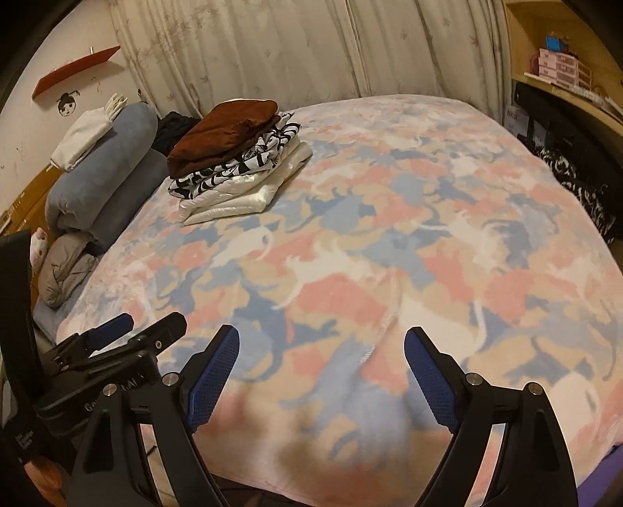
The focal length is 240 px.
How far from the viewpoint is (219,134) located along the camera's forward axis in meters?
0.547

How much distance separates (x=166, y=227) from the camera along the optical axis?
2.157 ft

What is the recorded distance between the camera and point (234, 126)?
545 millimetres

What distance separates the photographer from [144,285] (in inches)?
19.91

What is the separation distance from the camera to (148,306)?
1.496 ft

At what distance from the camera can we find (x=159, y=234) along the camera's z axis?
2.102 feet

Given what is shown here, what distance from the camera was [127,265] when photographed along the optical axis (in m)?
0.585

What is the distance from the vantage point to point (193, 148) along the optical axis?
0.549m

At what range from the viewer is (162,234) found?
0.634 meters

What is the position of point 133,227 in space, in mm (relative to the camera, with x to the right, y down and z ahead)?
(-733, -146, 737)
